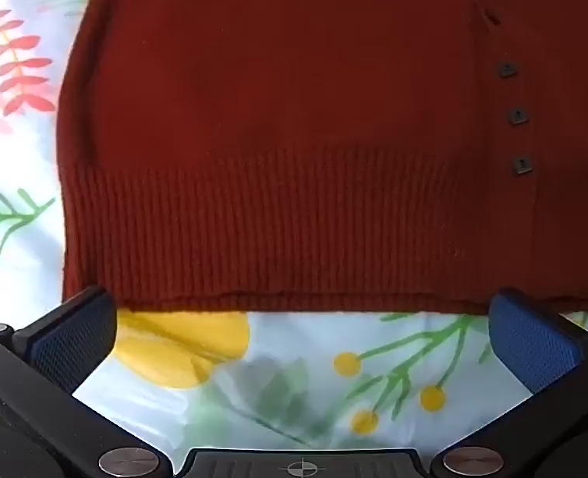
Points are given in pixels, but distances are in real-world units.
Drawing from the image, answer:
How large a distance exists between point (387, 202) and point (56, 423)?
0.21m

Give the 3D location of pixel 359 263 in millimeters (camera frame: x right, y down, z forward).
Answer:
(29, 11, 261)

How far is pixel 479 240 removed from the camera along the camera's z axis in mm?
264

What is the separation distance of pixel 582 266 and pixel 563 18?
16.5cm

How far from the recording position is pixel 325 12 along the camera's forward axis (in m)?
0.32

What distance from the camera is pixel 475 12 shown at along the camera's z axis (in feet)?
1.04

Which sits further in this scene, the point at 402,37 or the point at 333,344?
the point at 402,37

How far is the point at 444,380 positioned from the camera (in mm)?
245

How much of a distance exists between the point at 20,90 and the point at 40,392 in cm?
27.5

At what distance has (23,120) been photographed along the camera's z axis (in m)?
0.29

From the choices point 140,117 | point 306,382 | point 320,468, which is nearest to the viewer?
point 320,468

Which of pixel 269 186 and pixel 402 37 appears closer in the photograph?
pixel 269 186

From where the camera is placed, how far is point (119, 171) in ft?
0.91

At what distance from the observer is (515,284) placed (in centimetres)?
25.6

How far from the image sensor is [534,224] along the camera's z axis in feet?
0.87

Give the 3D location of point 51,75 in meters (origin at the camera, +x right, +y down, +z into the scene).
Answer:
(-0.141, -0.091, 0.307)

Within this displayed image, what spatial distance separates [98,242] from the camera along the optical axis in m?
0.26

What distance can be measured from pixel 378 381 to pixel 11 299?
6.65 inches

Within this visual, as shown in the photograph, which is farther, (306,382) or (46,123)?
(46,123)

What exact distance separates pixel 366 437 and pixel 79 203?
6.65 inches

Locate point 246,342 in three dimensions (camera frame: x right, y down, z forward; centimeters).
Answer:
(-2.0, 4.5, 25.1)

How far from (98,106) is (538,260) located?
0.771 feet

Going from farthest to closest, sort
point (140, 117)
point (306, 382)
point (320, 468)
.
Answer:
point (140, 117), point (306, 382), point (320, 468)
